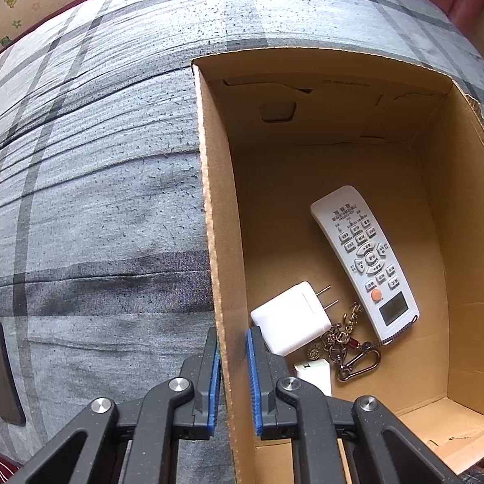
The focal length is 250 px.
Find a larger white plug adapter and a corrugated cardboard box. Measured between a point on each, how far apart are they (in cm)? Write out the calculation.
Larger white plug adapter: pixel (290, 320), depth: about 17.6 cm
Corrugated cardboard box: pixel (294, 124), depth: about 18.9 cm
Offset across the image: about 16.1 cm
Depth offset = 18.9 - 17.6 = 1.3 cm
Total distance = sqrt(offset across the image^2 + depth offset^2) = sqrt(16.1^2 + 1.3^2) = 16.2 cm
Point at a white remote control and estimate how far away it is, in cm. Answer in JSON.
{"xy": [347, 221], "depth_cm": 18.3}
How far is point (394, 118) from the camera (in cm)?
16.8
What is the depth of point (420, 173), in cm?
20.1
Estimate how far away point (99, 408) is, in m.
0.063
